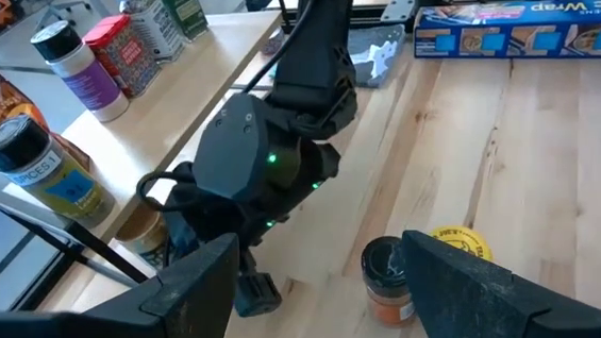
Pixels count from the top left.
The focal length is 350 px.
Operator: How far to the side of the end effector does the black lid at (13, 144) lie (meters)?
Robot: Left: 0.206 meters.
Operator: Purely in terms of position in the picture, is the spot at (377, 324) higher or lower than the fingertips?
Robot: Lower.
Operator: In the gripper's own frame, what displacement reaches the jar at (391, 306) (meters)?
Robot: Right: 0.080 meters, then down: 0.137 meters, then forward: 0.141 meters.
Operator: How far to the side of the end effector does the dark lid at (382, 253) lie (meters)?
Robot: Right: 0.068 meters.
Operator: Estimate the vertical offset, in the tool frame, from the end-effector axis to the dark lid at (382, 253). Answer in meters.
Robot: Down: 0.088 meters.
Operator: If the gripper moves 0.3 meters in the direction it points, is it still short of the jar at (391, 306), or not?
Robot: Nope.
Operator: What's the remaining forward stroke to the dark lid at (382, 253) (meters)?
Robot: 0.145 meters.
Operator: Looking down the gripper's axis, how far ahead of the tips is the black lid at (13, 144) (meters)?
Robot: 0.144 meters.
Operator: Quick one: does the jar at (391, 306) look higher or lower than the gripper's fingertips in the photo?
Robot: Lower.
